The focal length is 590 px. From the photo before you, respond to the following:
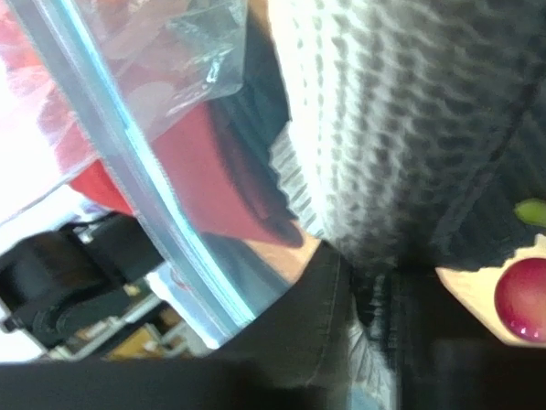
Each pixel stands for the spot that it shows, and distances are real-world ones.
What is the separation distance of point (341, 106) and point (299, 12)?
0.02 metres

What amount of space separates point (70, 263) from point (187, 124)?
0.992ft

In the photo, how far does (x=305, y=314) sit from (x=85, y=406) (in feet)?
0.20

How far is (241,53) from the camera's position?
0.730ft

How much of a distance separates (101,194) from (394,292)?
0.37m

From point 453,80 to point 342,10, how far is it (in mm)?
19

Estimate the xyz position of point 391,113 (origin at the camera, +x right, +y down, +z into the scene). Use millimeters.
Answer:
(19, -14, 92)

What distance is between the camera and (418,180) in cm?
10.0

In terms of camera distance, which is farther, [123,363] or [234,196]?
[234,196]

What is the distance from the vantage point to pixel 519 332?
0.408ft

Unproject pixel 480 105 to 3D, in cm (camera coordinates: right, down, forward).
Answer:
(3.3, -1.6, 8.8)

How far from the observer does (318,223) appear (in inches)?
4.80

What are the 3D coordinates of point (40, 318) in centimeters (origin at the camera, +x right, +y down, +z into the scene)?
(-17.5, 8.6, 49.2)

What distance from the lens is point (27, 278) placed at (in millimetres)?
506

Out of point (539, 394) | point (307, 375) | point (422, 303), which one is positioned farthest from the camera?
point (422, 303)

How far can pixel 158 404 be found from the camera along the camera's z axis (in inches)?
1.35

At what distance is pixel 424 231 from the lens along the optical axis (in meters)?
0.11

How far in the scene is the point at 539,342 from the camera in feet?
0.41

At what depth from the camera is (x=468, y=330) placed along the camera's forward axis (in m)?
0.08

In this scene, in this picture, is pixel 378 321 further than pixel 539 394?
Yes

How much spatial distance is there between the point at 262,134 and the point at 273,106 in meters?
0.02

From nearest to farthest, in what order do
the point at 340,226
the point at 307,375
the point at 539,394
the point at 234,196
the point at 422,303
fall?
the point at 539,394
the point at 307,375
the point at 422,303
the point at 340,226
the point at 234,196

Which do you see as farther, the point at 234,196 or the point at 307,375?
the point at 234,196
